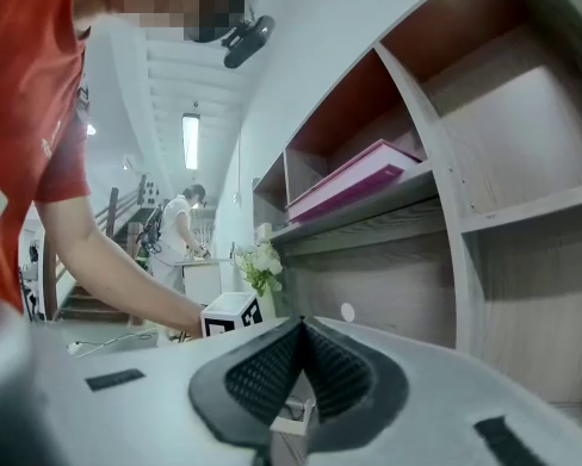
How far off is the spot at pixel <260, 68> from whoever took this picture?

The camera is 1265 millimeters from the spot at pixel <260, 68>.

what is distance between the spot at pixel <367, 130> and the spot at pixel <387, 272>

Looks like 312 millimeters.

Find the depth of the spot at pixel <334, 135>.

Looks like 393 millimeters.

